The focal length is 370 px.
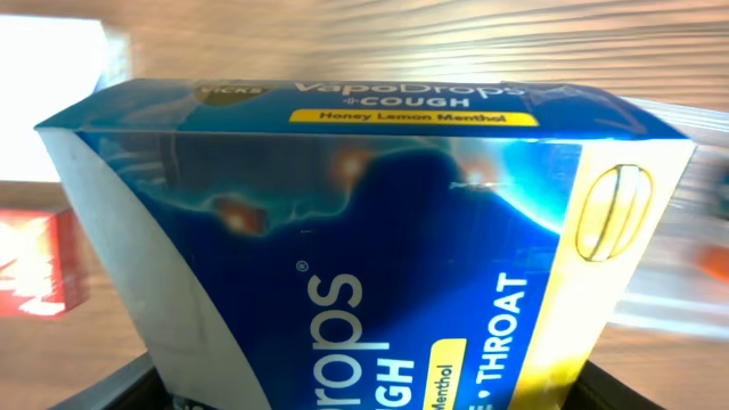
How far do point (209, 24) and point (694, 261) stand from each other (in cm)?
45.2

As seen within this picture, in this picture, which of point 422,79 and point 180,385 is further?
point 422,79

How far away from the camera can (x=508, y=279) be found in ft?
0.170

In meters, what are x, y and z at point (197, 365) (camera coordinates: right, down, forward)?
(-0.029, 0.028, 0.064)

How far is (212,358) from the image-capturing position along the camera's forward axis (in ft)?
0.205

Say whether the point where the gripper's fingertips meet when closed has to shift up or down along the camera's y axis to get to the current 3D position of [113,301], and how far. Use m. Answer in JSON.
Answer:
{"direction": "down", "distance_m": 0.052}

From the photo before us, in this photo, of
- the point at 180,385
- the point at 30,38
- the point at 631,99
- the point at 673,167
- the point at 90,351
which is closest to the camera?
the point at 673,167

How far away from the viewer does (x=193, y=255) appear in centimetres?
5.2

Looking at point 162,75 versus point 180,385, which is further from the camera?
point 162,75

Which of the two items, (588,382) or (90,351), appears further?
(90,351)

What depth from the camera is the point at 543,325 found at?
56mm

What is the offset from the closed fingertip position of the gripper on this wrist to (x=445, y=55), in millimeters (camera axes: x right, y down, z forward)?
(63, -149, 187)

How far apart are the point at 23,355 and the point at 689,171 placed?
24.10 inches

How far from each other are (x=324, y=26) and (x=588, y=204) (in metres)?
0.273

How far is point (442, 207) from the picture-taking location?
4.7 cm

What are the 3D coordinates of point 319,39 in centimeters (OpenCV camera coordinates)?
(-3.5, -12.6, 27.9)

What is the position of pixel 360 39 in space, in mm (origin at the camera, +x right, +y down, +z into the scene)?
(-4, -126, 279)

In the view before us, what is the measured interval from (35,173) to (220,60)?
0.592 ft

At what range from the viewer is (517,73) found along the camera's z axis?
0.938 feet

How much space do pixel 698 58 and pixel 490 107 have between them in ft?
1.150

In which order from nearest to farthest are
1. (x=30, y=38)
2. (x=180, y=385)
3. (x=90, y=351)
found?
(x=180, y=385), (x=30, y=38), (x=90, y=351)

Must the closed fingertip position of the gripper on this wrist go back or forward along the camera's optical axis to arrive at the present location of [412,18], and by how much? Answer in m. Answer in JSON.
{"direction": "forward", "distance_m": 0.181}

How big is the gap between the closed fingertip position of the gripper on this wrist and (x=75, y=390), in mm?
401

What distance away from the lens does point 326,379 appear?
0.207ft

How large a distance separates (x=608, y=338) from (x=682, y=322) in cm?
6.9

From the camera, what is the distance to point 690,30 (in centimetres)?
27.9

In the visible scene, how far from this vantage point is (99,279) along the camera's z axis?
12.73 inches
